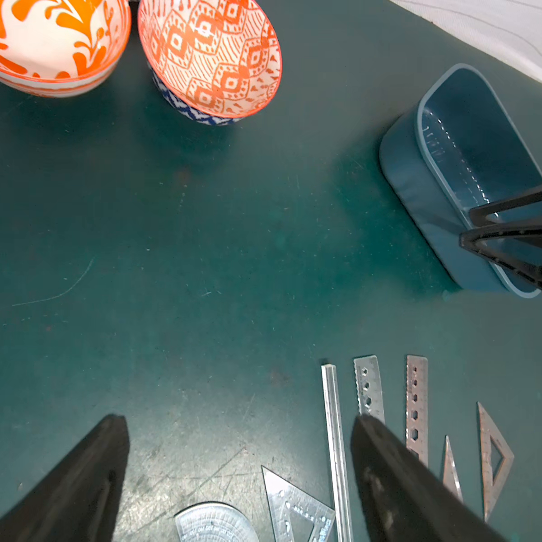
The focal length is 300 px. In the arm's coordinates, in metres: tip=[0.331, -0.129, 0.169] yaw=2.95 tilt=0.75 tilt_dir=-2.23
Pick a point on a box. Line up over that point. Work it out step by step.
Box: at (403, 173)
Where the gripper would land: (164, 368)
Error right in the image ≈ 0.247 m
Error up in the image ≈ 0.186 m
Image right, in the arm's axes = (cos(yaw), sin(yaw)) = (cos(2.95), sin(2.95)) = (-0.982, 0.190)
Image up, in the arm's axes = (-sin(yaw), cos(yaw)) = (-0.190, -0.982)
Move = error right · image right + error up · image up = 0.247 · (-0.982, 0.190) + 0.186 · (-0.190, -0.982) = (-0.278, -0.136) m
Target = tip + move = (0.331, -0.129) + (-0.278, -0.136) = (0.053, -0.265) m
Distance to move = √((-0.278)² + (-0.136)²) = 0.309 m
Lined up to begin with (within 0.02 m)? 0.309 ≥ 0.02, so no
